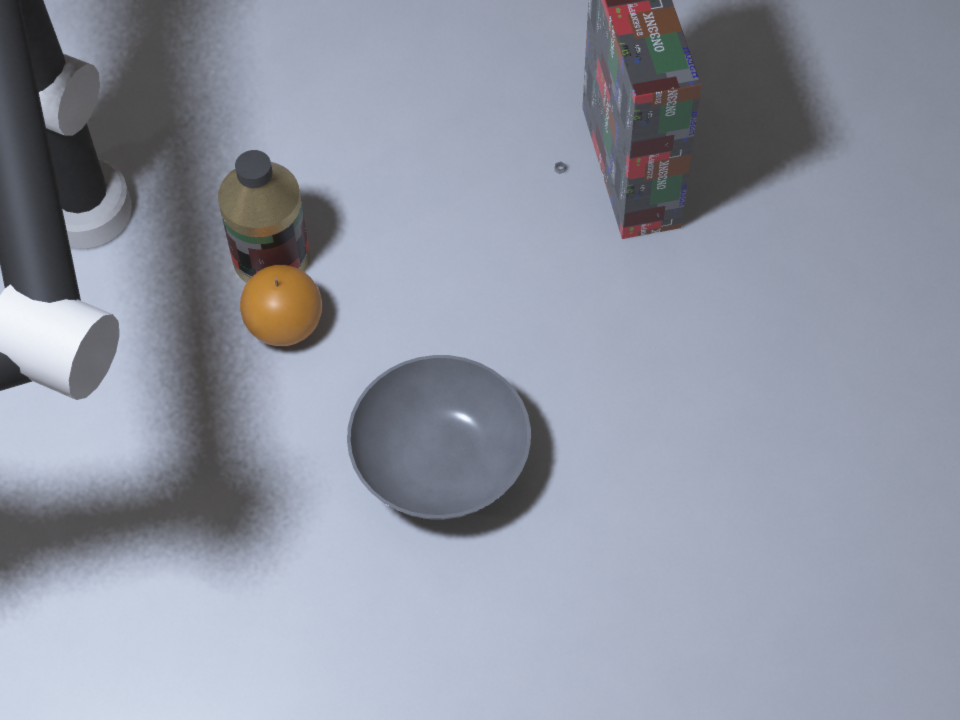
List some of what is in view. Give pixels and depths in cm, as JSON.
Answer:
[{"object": "box", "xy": [641, 110], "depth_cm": 154.1}, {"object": "bowl", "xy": [439, 436], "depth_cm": 160.3}]

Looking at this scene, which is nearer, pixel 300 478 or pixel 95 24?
pixel 300 478

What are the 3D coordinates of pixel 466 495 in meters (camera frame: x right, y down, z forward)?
(-0.011, 0.113, 1.573)

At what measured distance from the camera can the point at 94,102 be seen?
1.584 meters

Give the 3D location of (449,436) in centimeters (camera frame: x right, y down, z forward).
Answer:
(-2.6, 6.5, 160.3)

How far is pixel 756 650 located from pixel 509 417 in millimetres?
279

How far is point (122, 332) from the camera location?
1.663m

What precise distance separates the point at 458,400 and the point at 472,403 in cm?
1.3

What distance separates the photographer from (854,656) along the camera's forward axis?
1.505 m

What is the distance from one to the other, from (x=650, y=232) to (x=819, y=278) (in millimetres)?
156

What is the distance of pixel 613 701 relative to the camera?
1.489m

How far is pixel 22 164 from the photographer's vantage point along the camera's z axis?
1276mm

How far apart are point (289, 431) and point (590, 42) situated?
433 mm

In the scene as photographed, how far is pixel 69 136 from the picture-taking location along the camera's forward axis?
1594 millimetres

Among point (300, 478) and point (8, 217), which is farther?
point (300, 478)

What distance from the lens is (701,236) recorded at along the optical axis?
170.5 centimetres

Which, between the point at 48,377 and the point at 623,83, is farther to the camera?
the point at 623,83

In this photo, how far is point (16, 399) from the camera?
163.1cm
